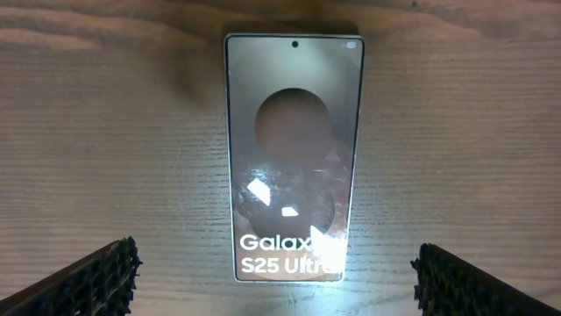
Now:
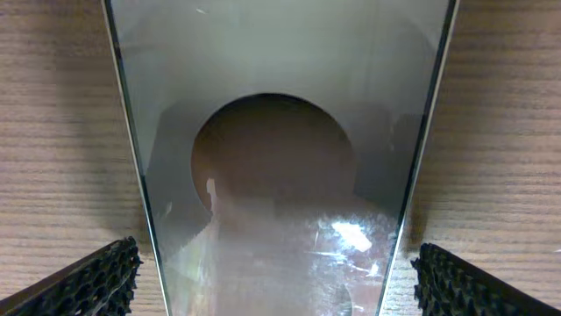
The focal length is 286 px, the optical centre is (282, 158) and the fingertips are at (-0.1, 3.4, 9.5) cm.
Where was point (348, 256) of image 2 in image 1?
[331, 172]
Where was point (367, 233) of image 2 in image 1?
[339, 156]
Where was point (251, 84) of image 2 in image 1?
[284, 84]
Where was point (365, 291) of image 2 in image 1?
[341, 193]
